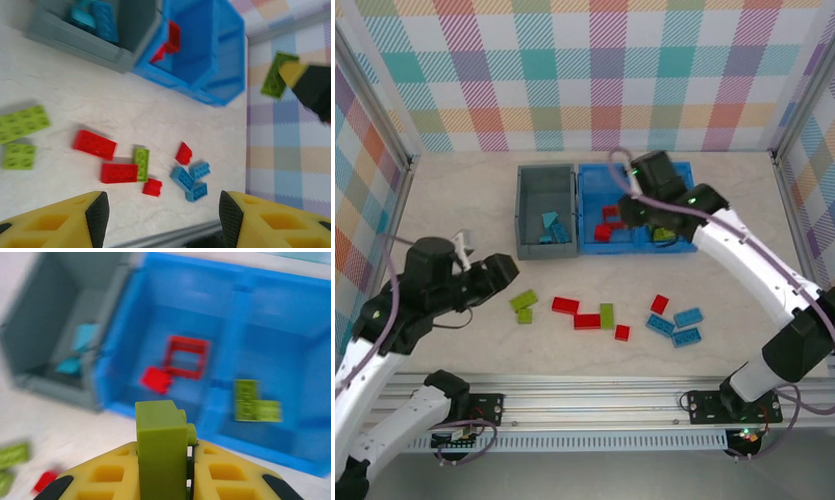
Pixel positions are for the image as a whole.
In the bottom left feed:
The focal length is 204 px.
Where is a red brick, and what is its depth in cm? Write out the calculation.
Position in the image: (156, 379)
Opposite edges: (151, 390), (161, 369)
Size in the image = sqrt((161 - 151)^2 + (390 - 369)^2) = 23 px
Actual size ≈ 3.7 cm
Distance = focal length * actual size / size in the image = 204 * 3.7 / 23 = 32.8 cm
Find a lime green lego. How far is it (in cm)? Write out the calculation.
Position in the image: (161, 451)
Opposite edges: (137, 452), (186, 449)
Size in the image = sqrt((186 - 137)^2 + (452 - 449)^2) = 49 px
Actual size ≈ 1.8 cm
Distance = focal length * actual size / size in the image = 204 * 1.8 / 49 = 7.5 cm
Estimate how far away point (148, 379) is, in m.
0.319
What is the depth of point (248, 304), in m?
0.256
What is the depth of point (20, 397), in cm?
37.4
